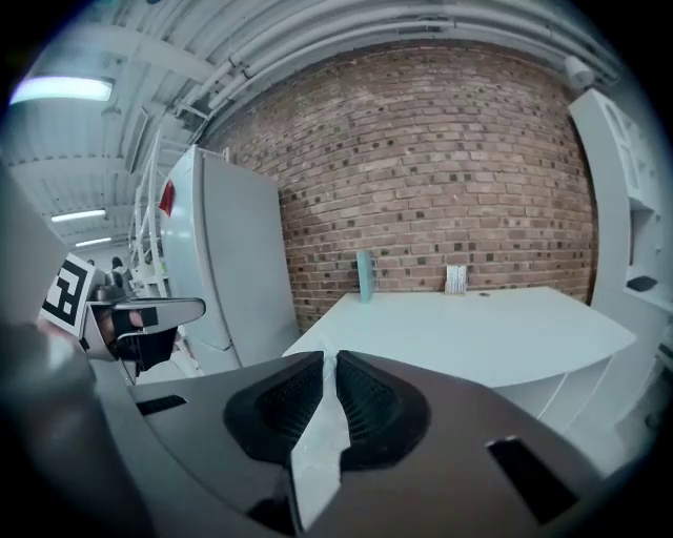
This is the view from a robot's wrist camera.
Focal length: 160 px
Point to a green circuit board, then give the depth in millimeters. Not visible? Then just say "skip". skip
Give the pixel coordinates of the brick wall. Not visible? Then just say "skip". x=452, y=157
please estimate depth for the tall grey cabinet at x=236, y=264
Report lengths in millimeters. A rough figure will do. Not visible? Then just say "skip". approx. 620 mm
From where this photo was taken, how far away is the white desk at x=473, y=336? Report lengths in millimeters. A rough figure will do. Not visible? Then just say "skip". approx. 354 mm
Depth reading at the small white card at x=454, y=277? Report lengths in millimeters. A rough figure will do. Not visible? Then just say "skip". approx. 652 mm
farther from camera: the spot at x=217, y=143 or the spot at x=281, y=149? the spot at x=217, y=143
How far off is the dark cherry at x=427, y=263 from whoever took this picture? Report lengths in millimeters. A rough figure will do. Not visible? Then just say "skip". skip
